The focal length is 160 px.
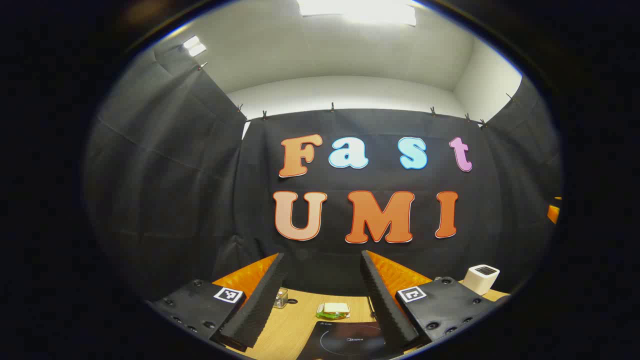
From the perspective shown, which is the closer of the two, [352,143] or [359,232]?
[359,232]

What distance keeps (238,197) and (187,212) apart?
434 mm

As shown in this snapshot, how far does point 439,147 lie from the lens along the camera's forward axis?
2.518 ft

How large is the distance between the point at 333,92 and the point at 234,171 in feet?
5.093

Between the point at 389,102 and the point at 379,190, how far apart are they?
4.711ft

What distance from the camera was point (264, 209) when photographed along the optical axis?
2.994 feet

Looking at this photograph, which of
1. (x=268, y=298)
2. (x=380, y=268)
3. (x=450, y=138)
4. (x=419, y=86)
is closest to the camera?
(x=268, y=298)

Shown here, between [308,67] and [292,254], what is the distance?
2.383 m

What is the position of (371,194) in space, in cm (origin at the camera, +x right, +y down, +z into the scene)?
(26.8, 7.1, 78.4)

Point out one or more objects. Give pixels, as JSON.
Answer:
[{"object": "small glass jar", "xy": [281, 298]}, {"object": "light wooden counter", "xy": [295, 330]}, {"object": "white boxy appliance", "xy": [481, 279]}, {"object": "small plate", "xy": [320, 309]}, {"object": "black induction cooktop", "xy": [349, 342]}]

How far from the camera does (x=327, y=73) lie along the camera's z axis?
1767 mm

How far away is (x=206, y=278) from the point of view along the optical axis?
48.8cm

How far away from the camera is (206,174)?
70.2 centimetres

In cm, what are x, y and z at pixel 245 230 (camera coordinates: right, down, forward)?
(-45.7, 34.4, 87.7)

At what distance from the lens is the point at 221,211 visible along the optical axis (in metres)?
0.783

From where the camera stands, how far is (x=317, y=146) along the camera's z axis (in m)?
0.972

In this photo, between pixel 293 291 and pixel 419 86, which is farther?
pixel 419 86

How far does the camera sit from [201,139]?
0.661 m
